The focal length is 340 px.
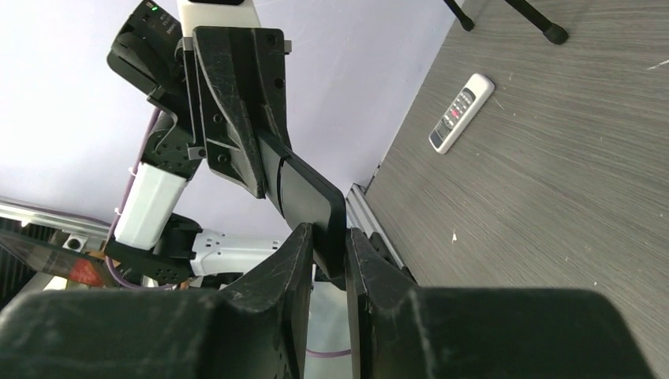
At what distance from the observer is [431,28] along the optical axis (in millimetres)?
753

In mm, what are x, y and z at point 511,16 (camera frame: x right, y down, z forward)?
(271, -270, 523)

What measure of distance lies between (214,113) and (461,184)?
1.285ft

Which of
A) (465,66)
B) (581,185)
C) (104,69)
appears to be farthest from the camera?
(104,69)

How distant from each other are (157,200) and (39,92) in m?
0.471

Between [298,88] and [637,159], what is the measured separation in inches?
23.83

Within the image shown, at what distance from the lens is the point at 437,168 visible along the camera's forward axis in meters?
0.585

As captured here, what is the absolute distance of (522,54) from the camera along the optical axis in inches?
18.86

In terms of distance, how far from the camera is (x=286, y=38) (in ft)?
2.310

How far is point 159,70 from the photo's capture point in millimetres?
299

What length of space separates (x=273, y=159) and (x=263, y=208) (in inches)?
27.04

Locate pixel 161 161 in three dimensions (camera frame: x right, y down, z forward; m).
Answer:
(-0.189, -0.032, 0.367)

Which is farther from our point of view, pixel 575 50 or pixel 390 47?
pixel 390 47

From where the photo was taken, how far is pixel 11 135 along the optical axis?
0.675 m

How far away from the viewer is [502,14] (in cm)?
54.5

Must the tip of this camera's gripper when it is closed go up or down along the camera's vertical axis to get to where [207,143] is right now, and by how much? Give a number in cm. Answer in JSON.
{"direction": "up", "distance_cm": 5.2}

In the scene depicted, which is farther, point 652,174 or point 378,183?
point 378,183

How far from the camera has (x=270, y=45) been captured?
0.244 m

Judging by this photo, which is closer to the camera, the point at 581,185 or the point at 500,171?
the point at 581,185

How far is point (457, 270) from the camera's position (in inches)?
18.63

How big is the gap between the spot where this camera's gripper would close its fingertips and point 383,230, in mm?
553

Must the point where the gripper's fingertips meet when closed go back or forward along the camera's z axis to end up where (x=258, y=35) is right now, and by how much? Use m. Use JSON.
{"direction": "forward", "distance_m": 0.090}

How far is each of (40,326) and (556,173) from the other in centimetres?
44.5

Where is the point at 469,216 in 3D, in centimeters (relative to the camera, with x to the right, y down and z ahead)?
(18.9, 3.7, 48.4)

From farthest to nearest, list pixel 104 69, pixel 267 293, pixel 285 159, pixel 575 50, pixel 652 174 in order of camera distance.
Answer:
1. pixel 104 69
2. pixel 575 50
3. pixel 652 174
4. pixel 285 159
5. pixel 267 293

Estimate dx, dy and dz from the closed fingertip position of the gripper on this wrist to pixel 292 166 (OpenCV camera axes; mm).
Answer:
(-19, -28, 18)

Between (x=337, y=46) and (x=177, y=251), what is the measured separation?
0.516m
